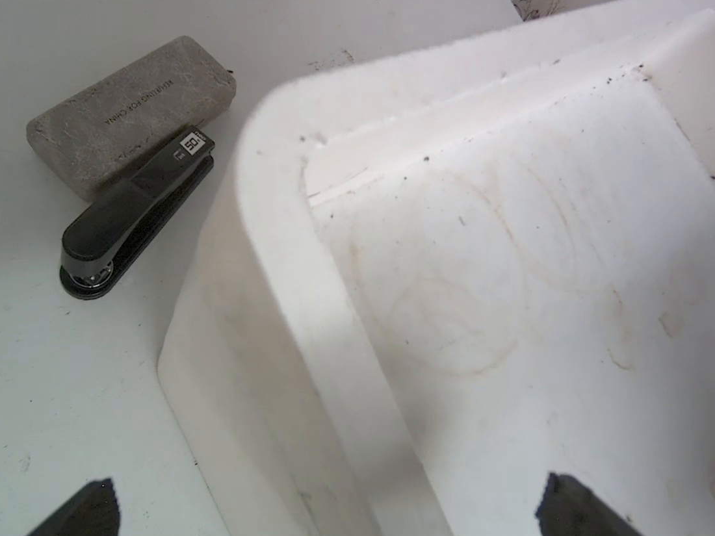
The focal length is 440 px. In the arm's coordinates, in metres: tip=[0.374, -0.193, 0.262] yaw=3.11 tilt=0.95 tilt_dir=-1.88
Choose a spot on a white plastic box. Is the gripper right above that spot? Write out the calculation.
White plastic box: at (511, 273)
Spot straight below the gripper: (206, 477)
Error right in the image ≈ 0.068 m
Error up in the image ≈ 0.063 m
Image right, in the arm's axes = (cos(yaw), sin(yaw)) = (cos(3.11), sin(3.11)) = (-1.000, 0.032)
Image up, in the arm's axes = (-sin(yaw), cos(yaw)) = (-0.032, -1.000)
Move = error right × image right + error up × image up = 0.068 × (-1.000, 0.032) + 0.063 × (-0.032, -1.000) = (-0.070, -0.061) m
New position = tip + move = (0.374, -0.193) + (-0.070, -0.061) = (0.304, -0.254) m
Distance to move = √((-0.070)² + (-0.061)²) = 0.093 m
Lined up (within 0.02 m)? 0.093 ≥ 0.02, so no
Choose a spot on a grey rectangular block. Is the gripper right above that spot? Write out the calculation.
Grey rectangular block: at (100, 132)
Spot straight below the gripper: (206, 477)
Error right in the image ≈ -0.108 m
Error up in the image ≈ 0.223 m
Image right, in the arm's axes = (cos(yaw), sin(yaw)) = (cos(3.11), sin(3.11)) = (-1.000, 0.032)
Image up, in the arm's axes = (-sin(yaw), cos(yaw)) = (-0.032, -1.000)
Move = error right × image right + error up × image up = -0.108 × (-1.000, 0.032) + 0.223 × (-0.032, -1.000) = (0.101, -0.226) m
New position = tip + move = (0.374, -0.193) + (0.101, -0.226) = (0.475, -0.419) m
Distance to move = √(0.101² + (-0.226)²) = 0.248 m
Lined up (within 0.02 m)? 0.248 ≥ 0.02, so no
